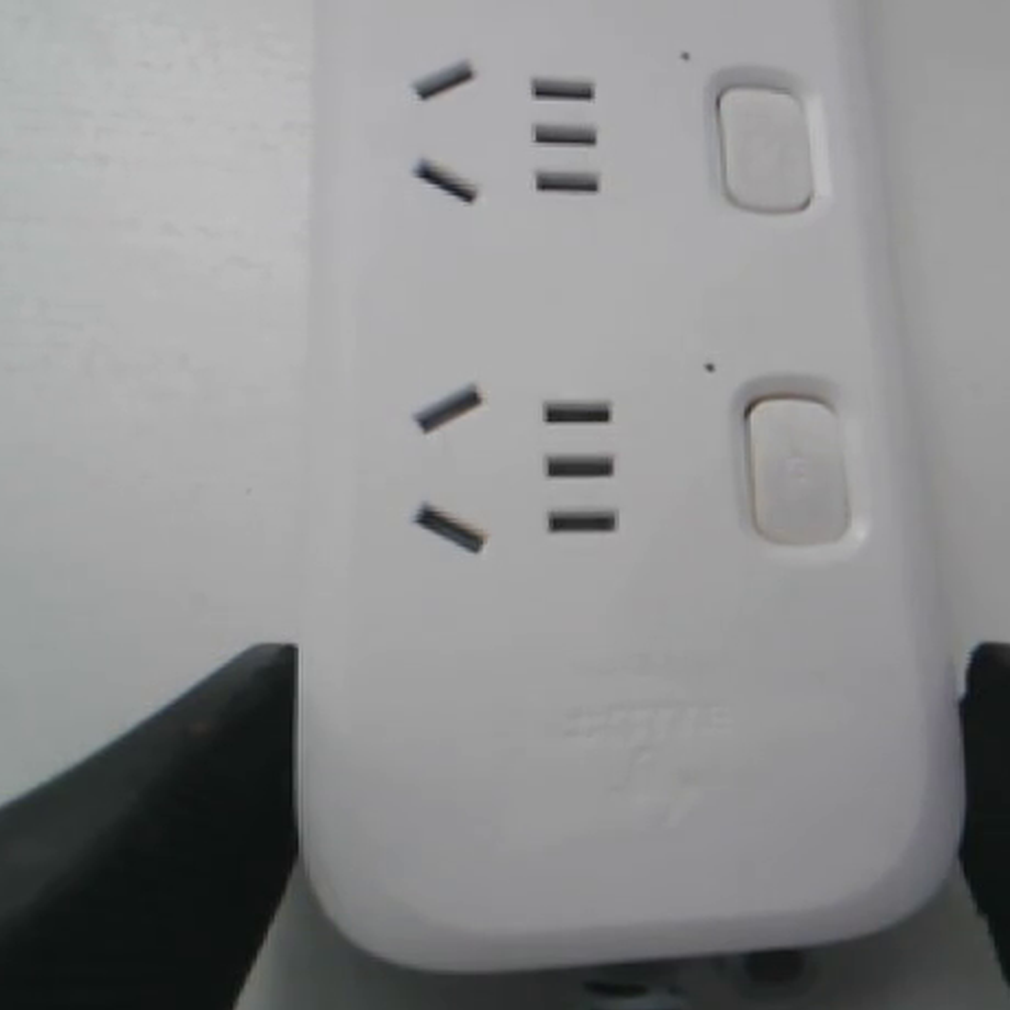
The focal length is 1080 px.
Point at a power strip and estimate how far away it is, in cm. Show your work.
Location: (629, 686)
Edges: (315, 485), (918, 485)
Size in pixels = 918 − 315 = 603 px
Real size ≈ 6.9 cm
Distance = focal length × real size / size in pixels = 1080 × 6.9 / 603 = 12.4 cm
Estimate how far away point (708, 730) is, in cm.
11.3
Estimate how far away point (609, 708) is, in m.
0.113
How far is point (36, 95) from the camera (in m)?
0.153
